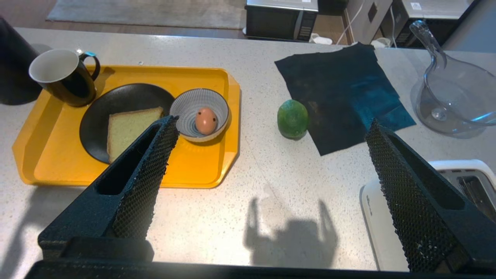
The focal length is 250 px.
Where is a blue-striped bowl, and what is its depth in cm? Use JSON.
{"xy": [198, 98], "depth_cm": 52.0}
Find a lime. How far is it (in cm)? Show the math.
Position in the image: (291, 112)
Edges: (292, 100), (292, 138)
Span in pixels = 138 - 100 = 38 px
Physical span ≈ 7.7 cm
Depth = focal length × physical span / span in pixels = 250 × 7.7 / 38 = 50.7 cm
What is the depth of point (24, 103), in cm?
55.3
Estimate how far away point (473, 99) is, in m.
0.515
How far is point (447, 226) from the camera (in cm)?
7.1
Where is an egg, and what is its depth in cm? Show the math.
Position in the image: (205, 120)
Edges: (197, 112), (214, 130)
Span in pixels = √((214 - 197)² + (130 - 112)²) = 25 px
Physical span ≈ 4.8 cm
Depth = focal length × physical span / span in pixels = 250 × 4.8 / 25 = 48.0 cm
